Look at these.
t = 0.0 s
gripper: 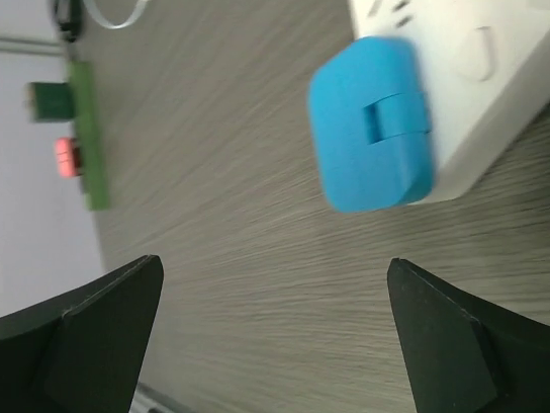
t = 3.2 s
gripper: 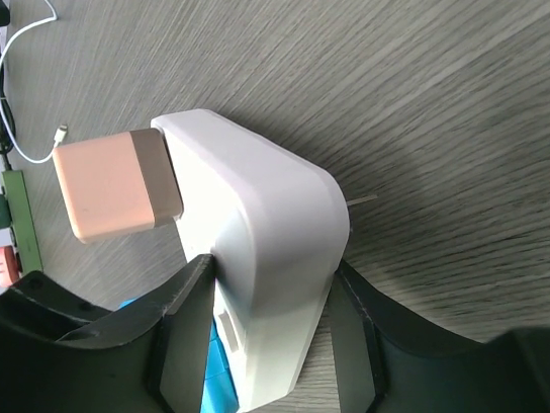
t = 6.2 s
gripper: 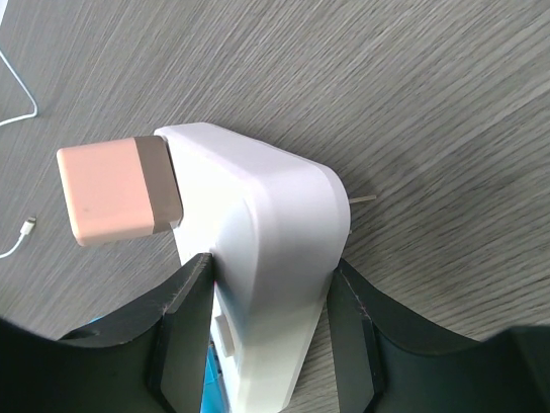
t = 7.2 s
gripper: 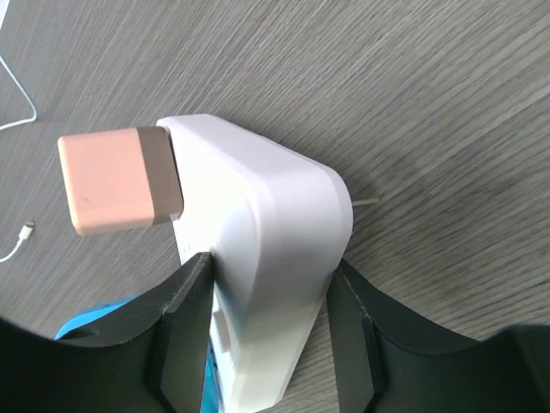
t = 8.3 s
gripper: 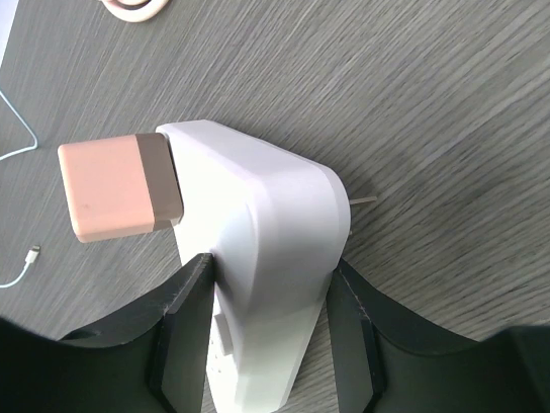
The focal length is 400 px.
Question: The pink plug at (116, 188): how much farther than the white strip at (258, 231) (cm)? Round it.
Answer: Along the optical axis, the pink plug at (116, 188) is offset behind the white strip at (258, 231) by 6 centimeters.

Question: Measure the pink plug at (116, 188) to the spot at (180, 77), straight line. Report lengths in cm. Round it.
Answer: From the pink plug at (116, 188) to the spot at (180, 77) it is 11 centimeters.

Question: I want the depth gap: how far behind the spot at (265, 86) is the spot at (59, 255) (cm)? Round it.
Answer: The camera's distance to the spot at (59, 255) is greater than its distance to the spot at (265, 86) by 19 centimeters.

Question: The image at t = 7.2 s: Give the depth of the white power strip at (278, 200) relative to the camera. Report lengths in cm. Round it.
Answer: The white power strip at (278, 200) lies at roughly 11 centimeters from the camera.

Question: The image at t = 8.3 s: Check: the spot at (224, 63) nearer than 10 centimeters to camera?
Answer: Nope.

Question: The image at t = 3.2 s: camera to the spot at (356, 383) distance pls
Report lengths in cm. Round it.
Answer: The camera sees the spot at (356, 383) at a depth of 9 centimeters.

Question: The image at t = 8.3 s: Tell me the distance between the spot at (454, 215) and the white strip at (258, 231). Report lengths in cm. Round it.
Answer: The distance from the spot at (454, 215) to the white strip at (258, 231) is 8 centimeters.

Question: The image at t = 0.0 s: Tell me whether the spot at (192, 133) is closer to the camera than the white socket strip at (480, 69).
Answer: Nope.

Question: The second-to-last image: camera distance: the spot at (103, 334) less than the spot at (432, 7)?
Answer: Yep.

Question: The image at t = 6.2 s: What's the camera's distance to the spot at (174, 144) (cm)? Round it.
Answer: The spot at (174, 144) appears at a camera distance of 17 centimeters.

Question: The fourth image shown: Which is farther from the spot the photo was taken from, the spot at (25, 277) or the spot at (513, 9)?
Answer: Ranking the spot at (25, 277) and the spot at (513, 9) by depth, the farther comes out as the spot at (25, 277).

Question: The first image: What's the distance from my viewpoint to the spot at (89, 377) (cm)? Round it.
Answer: From the lens, the spot at (89, 377) is about 10 centimeters away.

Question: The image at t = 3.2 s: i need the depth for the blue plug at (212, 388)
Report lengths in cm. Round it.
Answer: Seen from the camera, the blue plug at (212, 388) lies at a depth of 17 centimeters.

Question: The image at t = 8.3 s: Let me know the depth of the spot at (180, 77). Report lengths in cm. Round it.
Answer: The spot at (180, 77) has a depth from the camera of 25 centimeters.

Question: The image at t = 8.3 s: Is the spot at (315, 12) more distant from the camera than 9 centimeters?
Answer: Yep.

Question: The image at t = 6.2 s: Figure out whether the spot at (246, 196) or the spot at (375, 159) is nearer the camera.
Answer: Of the spot at (375, 159) and the spot at (246, 196), the lower depth value goes to the spot at (246, 196).

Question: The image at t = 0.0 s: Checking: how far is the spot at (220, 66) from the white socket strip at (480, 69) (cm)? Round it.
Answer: The real-world distance between the spot at (220, 66) and the white socket strip at (480, 69) is approximately 25 centimeters.

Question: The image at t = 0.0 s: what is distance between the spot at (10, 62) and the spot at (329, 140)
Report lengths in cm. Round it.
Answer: The real-world distance between the spot at (10, 62) and the spot at (329, 140) is approximately 88 centimeters.

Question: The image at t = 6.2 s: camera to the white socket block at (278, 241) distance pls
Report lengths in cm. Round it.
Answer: Looking through the camera, the white socket block at (278, 241) is about 11 centimeters away.

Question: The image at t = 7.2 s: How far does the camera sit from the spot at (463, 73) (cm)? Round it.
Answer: The spot at (463, 73) appears at a camera distance of 14 centimeters.

